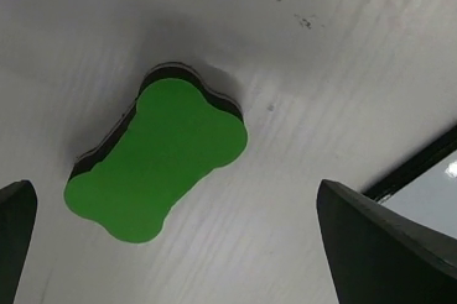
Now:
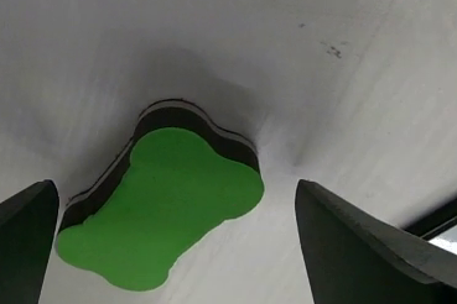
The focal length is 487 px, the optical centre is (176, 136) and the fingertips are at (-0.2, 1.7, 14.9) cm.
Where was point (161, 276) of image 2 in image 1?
[156, 226]
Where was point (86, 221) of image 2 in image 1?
[93, 169]
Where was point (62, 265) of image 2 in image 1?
[69, 215]
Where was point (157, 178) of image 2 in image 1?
[157, 126]
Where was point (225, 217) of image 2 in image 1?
[214, 165]
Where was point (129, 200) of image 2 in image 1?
[132, 146]
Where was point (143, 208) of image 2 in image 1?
[144, 155]
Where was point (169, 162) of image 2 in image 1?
[168, 111]
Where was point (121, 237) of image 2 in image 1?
[124, 185]
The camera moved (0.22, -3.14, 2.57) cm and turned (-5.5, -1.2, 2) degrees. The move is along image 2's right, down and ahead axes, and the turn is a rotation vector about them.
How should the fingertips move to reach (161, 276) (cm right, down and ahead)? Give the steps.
Match in image 1: (156, 226)
Lens distortion: small
With the camera's turn undone = (156, 226) rotated by (5.5, 1.2, -2) degrees = (169, 179)
Parallax in y = 179 − 276 = -97 px
Pixels from centre = 179 − 136 = 43 px
Depth = (focal length × move down − pixels from centre × move ahead) ÷ parallax = (487 × (-3.14) − 43 × 2.57) ÷ (-97) = (-1529.18 − 110.51) ÷ (-97) = -1639.69 ÷ (-97) = 16.9 cm
Right of the camera = (x − centre x) × depth ÷ focal length = (161 − 176) × 16.9 ÷ 487 = -0.5 cm
Down from the camera = (y − centre y) × depth ÷ focal length = (276 − 136) × 16.9 ÷ 487 = 4.9 cm
From the fingertips = (right, down, depth) − fingertips = (-0.5, 4.9, 16.9) − (-0.2, 1.7, 14.9) = (-0.3, 3.2, 2.0) cm
Is that point where the fingertips would close? no
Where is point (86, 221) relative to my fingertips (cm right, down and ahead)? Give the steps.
Match in image 1: (93, 169)
Lens distortion: small
With the camera's turn undone = (93, 169) rotated by (5.5, 1.2, -2) degrees = (104, 125)
Parallax in y = 125 − 221 = -96 px
Pixels from centre = 125 − 136 = -11 px
Depth = (focal length × move down − pixels from centre × move ahead) ÷ parallax = (487 × (-3.14) − (-11) × 2.57) ÷ (-96) = (-1529.18 − (-28.27)) ÷ (-96) = -1500.91 ÷ (-96) = 15.6 cm
Right of the camera = (x − centre x) × depth ÷ focal length = (86 − 176) × 15.6 ÷ 487 = -2.9 cm
Down from the camera = (y − centre y) × depth ÷ focal length = (221 − 136) × 15.6 ÷ 487 = 2.7 cm
From the fingertips = (right, down, depth) − fingertips = (-2.9, 2.7, 15.6) − (-0.2, 1.7, 14.9) = (-2.7, 1.0, 0.7) cm
Is that point where the fingertips would close? maybe
